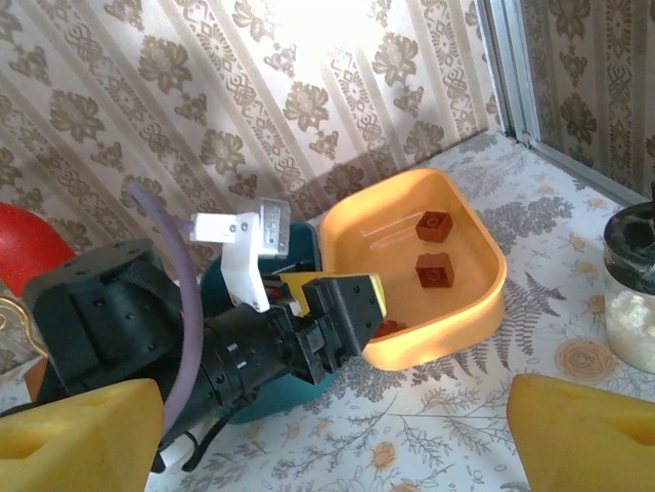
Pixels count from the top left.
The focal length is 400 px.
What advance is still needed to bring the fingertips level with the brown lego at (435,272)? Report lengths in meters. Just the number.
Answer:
0.29
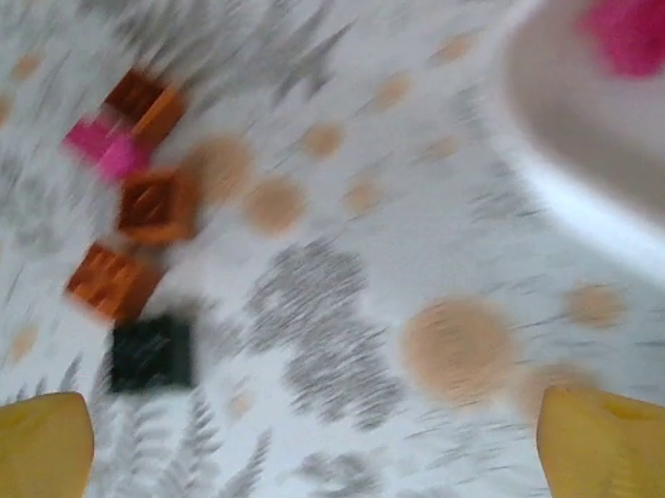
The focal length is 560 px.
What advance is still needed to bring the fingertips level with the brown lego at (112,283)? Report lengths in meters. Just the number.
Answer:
0.15
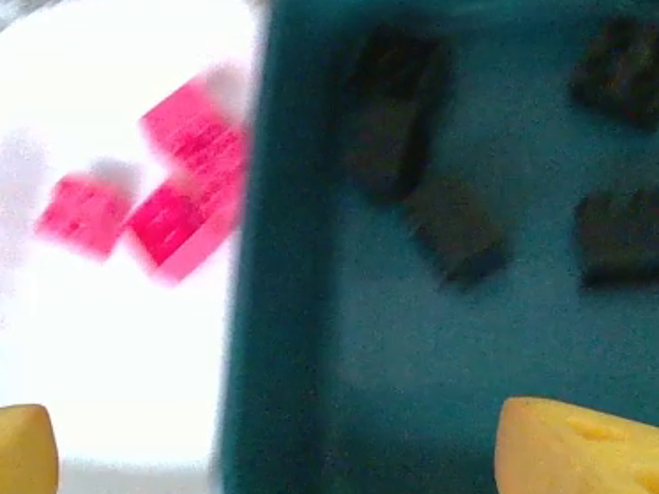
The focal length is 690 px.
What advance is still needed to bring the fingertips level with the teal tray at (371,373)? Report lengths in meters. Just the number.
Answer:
0.13
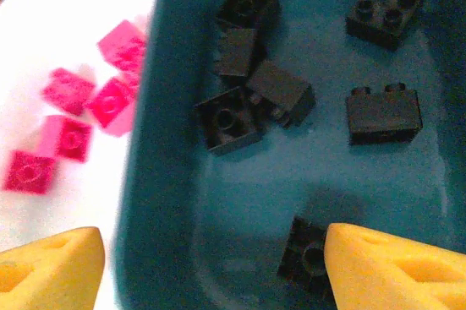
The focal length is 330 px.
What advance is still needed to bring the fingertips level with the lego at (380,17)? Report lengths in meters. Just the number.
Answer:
0.12
